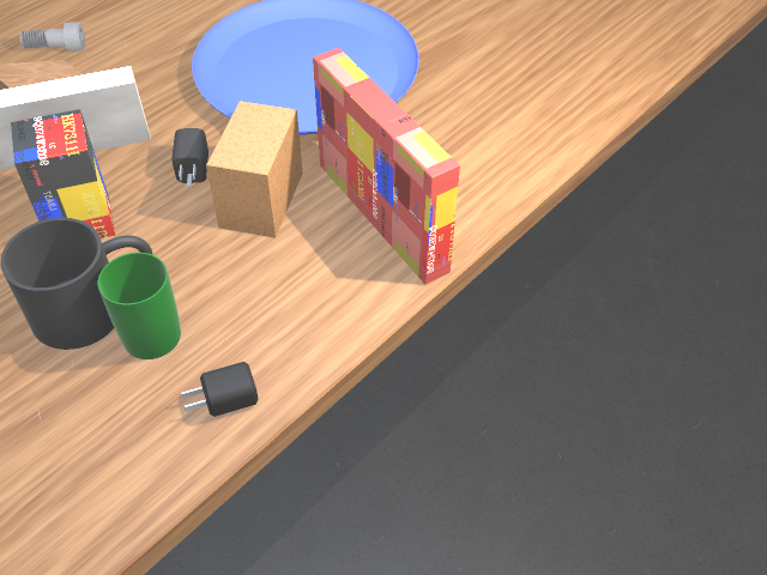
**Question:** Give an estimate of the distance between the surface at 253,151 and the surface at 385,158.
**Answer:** Roughly 12.1 cm

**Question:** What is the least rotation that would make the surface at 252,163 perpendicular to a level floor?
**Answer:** Roughly 90 deg

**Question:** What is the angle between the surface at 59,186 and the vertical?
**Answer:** Roughly 0 deg

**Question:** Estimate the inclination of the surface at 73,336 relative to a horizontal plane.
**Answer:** Roughly 90 deg

